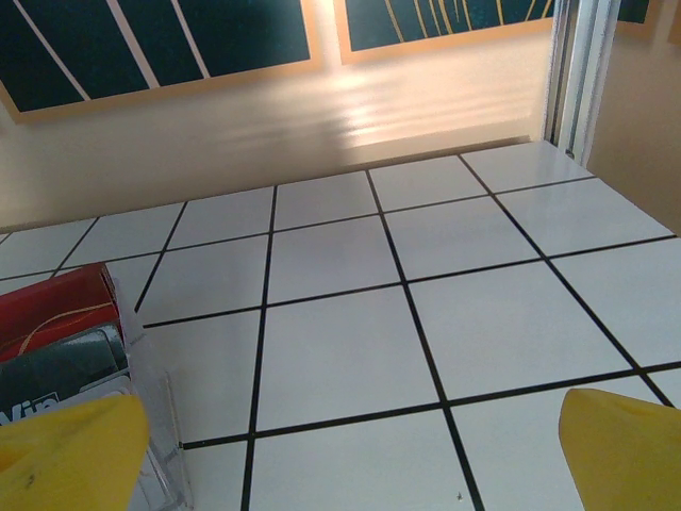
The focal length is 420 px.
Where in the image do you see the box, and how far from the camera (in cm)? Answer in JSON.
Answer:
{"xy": [64, 320], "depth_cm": 21.5}

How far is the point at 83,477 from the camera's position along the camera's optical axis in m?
0.073

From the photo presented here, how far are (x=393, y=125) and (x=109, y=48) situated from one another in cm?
29.9

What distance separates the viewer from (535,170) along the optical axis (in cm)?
39.8

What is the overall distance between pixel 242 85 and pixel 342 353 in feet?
1.047

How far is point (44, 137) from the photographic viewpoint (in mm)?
448

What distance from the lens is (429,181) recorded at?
0.412 meters

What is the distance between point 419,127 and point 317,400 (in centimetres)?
35.1

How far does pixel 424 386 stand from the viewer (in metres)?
0.223

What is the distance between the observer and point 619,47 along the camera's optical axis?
1.298 feet

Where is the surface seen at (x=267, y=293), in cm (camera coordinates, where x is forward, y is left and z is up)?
(30.8, 5.3, -2.4)

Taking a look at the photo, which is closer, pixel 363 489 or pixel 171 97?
pixel 363 489

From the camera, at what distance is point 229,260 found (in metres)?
0.351

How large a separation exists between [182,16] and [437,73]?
0.262m

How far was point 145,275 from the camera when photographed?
353 mm

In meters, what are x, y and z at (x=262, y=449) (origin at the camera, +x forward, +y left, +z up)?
(0.207, 0.039, -0.094)

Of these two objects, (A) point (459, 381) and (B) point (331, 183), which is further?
(B) point (331, 183)
